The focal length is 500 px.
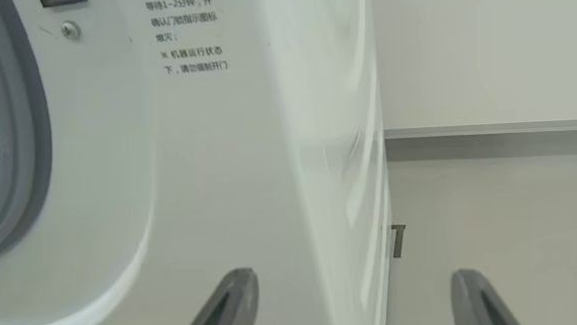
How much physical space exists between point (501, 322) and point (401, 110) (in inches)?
31.37

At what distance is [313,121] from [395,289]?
441 mm

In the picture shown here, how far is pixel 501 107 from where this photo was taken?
82.4cm

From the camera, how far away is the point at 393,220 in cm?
78.7

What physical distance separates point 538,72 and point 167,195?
0.712 m

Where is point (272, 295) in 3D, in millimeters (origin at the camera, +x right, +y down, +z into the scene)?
(-10, 76, 280)

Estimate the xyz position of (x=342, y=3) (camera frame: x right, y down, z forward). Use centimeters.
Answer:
(4.1, -11.6, 40.5)

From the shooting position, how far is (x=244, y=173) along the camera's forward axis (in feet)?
0.798

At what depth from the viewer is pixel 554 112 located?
80.9cm

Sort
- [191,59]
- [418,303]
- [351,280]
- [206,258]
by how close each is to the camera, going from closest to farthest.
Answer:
[191,59] < [206,258] < [351,280] < [418,303]

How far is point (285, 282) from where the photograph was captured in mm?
274

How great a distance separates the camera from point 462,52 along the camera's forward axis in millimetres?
800

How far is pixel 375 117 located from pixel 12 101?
0.444 metres

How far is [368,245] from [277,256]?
216mm

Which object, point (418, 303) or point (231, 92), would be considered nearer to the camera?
point (231, 92)

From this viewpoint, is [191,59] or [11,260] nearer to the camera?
[191,59]

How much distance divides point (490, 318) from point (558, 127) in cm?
84.6

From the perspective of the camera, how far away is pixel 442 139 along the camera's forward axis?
98.8 cm

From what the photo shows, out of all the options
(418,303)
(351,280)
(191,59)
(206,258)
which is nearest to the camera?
(191,59)

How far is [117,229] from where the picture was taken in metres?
0.294

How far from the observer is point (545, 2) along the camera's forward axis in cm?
74.5

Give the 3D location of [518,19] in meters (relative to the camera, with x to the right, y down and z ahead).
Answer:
(0.337, -0.207, 0.762)

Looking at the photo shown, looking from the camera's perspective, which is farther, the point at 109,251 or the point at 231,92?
the point at 109,251
